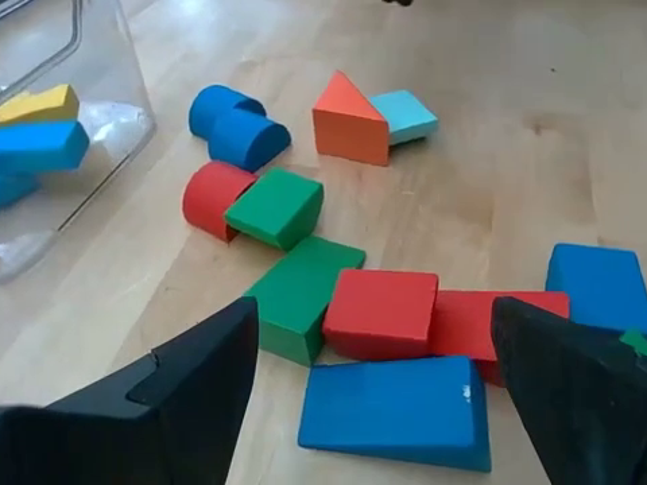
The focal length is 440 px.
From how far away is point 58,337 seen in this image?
0.599ft

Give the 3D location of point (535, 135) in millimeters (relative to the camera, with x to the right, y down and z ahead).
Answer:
(122, -61, 247)

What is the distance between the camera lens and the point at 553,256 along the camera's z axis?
6.81 inches

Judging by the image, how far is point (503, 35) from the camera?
1.069ft

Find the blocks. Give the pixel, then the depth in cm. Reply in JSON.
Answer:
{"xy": [383, 310], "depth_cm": 15.3}

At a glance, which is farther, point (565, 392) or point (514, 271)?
point (514, 271)

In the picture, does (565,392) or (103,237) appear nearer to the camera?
(565,392)

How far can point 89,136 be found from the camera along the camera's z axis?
9.45 inches

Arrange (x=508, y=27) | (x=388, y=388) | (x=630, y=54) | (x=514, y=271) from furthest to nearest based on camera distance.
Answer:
(x=508, y=27) > (x=630, y=54) > (x=514, y=271) > (x=388, y=388)

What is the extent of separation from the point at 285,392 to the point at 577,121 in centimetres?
22.6

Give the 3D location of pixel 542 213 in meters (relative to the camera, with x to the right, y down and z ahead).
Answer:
(0.106, -0.014, 0.209)

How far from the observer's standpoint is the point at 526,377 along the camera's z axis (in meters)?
0.087

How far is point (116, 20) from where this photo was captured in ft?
0.729

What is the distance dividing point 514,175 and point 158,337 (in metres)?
0.189

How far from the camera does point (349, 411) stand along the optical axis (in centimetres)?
14.3

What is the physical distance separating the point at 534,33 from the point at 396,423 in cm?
31.8

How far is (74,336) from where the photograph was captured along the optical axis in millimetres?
182

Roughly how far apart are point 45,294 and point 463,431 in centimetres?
18.4
